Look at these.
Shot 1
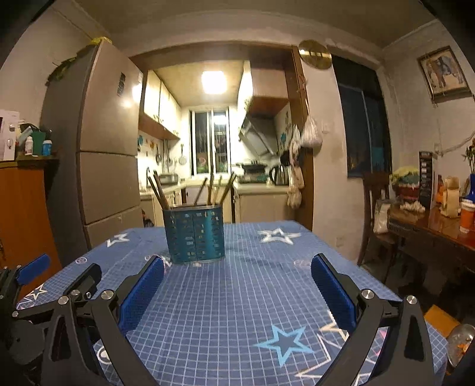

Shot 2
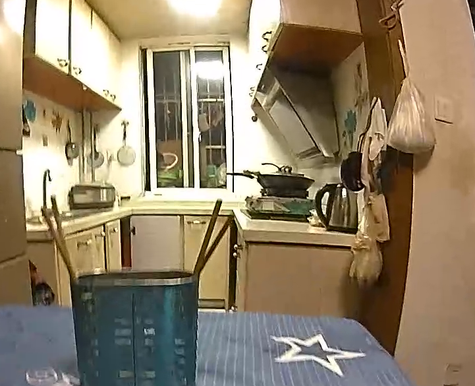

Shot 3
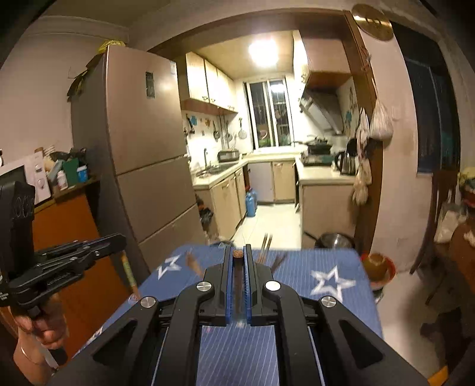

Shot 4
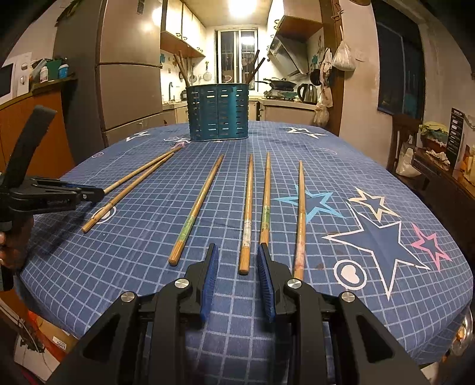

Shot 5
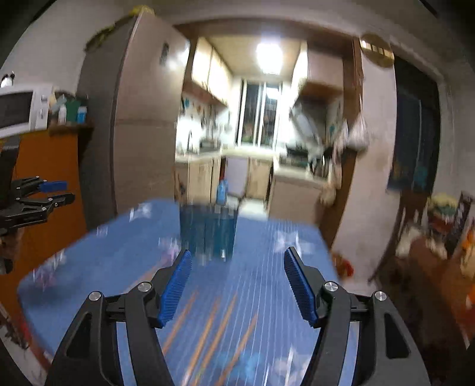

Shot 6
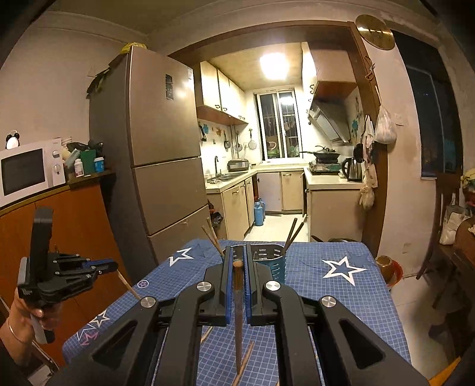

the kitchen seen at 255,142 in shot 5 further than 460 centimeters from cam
no
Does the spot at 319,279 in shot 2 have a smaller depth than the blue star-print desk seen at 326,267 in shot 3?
no
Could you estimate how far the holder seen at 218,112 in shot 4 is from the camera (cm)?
roughly 39 centimeters
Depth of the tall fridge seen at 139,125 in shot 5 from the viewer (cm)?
roughly 84 centimeters
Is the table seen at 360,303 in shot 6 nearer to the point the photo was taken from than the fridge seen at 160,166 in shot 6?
yes
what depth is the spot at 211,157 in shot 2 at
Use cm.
roughly 367 centimeters
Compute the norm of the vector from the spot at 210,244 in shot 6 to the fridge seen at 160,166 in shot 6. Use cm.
roughly 48 centimeters
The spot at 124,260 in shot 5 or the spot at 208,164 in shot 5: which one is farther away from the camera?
the spot at 208,164 in shot 5
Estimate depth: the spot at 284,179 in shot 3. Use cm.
roughly 284 centimeters
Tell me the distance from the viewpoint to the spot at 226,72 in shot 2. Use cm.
roughly 365 centimeters
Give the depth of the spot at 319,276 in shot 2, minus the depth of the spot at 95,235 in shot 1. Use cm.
94 centimeters
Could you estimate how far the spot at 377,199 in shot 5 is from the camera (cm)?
roughly 114 centimeters
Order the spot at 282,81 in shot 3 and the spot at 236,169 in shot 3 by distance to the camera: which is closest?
the spot at 236,169 in shot 3
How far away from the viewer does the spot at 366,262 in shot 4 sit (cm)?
roughly 11 centimeters
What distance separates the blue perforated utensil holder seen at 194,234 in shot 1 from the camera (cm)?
roughly 43 centimeters
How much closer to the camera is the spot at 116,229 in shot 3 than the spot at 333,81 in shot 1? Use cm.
39 centimeters
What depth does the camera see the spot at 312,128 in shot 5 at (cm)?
roughly 187 centimeters
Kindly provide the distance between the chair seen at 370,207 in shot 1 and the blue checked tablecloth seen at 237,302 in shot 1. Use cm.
roughly 169 centimeters
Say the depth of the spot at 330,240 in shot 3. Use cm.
roughly 138 centimeters
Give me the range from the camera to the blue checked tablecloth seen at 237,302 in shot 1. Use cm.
roughly 28 centimeters
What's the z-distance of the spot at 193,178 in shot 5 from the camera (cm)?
roughly 183 centimeters
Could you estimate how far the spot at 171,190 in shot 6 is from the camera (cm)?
roughly 98 centimeters
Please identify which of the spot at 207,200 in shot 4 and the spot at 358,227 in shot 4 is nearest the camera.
the spot at 358,227 in shot 4
